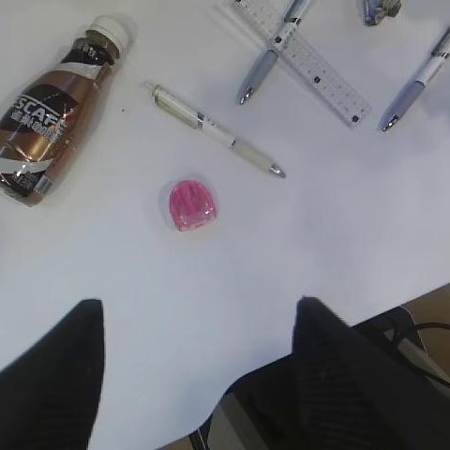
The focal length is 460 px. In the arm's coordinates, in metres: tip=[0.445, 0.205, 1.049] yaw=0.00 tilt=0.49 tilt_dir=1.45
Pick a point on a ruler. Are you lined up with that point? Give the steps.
Ruler: at (262, 18)
Spot straight below the gripper: (172, 285)
Gap right in the picture ≈ 0.079 m
Gap up in the picture ≈ 0.244 m
Picture right, in the arm's axes = (cos(yaw), sin(yaw)) = (cos(0.00), sin(0.00)) = (1.000, 0.000)
Picture up, in the arm's axes = (-sin(yaw), cos(yaw)) = (0.000, 1.000)
Move = gap right · picture right + gap up · picture up = 0.079 · (1.000, 0.000) + 0.244 · (0.000, 1.000) = (0.079, 0.244) m
New position = tip + move = (0.445, 0.205) + (0.079, 0.244) = (0.524, 0.449) m
Distance to move = √(0.079² + 0.244²) = 0.256 m
Lined up (within 0.02 m)? 0.256 ≥ 0.02, so no
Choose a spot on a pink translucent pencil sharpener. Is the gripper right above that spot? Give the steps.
Pink translucent pencil sharpener: at (193, 210)
Spot straight below the gripper: (172, 285)
Gap right in the picture ≈ 0.017 m
Gap up in the picture ≈ 0.063 m
Picture right, in the arm's axes = (cos(yaw), sin(yaw)) = (cos(0.00), sin(0.00)) = (1.000, 0.000)
Picture up, in the arm's axes = (-sin(yaw), cos(yaw)) = (0.000, 1.000)
Move = gap right · picture right + gap up · picture up = 0.017 · (1.000, 0.000) + 0.063 · (0.000, 1.000) = (0.017, 0.063) m
New position = tip + move = (0.445, 0.205) + (0.017, 0.063) = (0.462, 0.268) m
Distance to move = √(0.017² + 0.063²) = 0.065 m
Lined up (within 0.02 m)? 0.065 ≥ 0.02, so no
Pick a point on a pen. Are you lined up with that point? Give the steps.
Pen: at (166, 100)
Spot straight below the gripper: (172, 285)
Gap right in the picture ≈ -0.008 m
Gap up in the picture ≈ 0.160 m
Picture right, in the arm's axes = (cos(yaw), sin(yaw)) = (cos(0.00), sin(0.00)) = (1.000, 0.000)
Picture up, in the arm's axes = (-sin(yaw), cos(yaw)) = (0.000, 1.000)
Move = gap right · picture right + gap up · picture up = -0.008 · (1.000, 0.000) + 0.160 · (0.000, 1.000) = (-0.008, 0.160) m
New position = tip + move = (0.445, 0.205) + (-0.008, 0.160) = (0.437, 0.365) m
Distance to move = √((-0.008)² + 0.160²) = 0.160 m
Lined up (within 0.02 m)? 0.160 ≥ 0.02, so no
